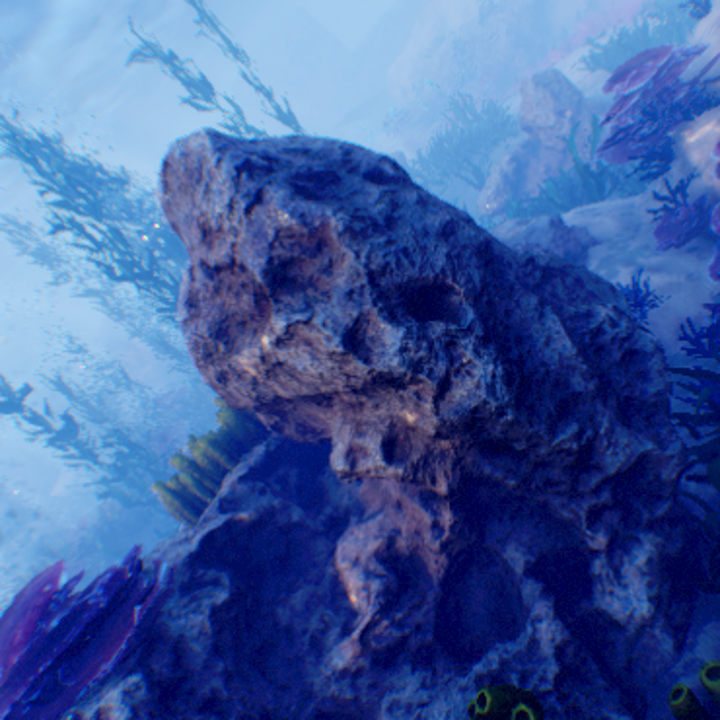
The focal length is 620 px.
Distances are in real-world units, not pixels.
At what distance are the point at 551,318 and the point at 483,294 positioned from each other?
1.69 ft

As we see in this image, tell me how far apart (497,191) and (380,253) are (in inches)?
437

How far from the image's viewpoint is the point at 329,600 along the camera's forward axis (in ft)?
16.0

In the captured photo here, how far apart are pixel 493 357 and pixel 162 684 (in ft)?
9.62

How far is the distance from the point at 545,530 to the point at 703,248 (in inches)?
165

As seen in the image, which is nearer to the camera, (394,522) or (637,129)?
(394,522)

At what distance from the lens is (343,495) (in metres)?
5.46

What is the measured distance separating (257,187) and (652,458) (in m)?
3.09

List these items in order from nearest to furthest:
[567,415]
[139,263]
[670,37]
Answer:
[567,415], [139,263], [670,37]

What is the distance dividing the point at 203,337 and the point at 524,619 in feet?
9.72

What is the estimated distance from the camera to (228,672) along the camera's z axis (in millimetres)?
4410

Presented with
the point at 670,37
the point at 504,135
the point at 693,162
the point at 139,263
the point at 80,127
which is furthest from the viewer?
the point at 80,127

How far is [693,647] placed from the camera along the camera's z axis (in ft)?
12.2

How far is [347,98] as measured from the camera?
145ft

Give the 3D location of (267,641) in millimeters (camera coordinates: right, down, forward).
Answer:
(-645, 2083, 4793)

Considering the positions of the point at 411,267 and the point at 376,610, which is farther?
the point at 376,610

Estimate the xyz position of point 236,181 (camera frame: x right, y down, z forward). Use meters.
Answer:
(-0.72, -1.09, 3.94)

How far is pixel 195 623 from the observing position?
14.8ft

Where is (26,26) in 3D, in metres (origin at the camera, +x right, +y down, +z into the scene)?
(-10.74, -11.03, 22.41)

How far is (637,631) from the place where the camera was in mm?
3825

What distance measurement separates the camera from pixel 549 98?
1317 centimetres

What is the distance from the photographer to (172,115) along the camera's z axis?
5422 cm

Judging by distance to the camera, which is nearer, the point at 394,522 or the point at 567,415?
the point at 567,415
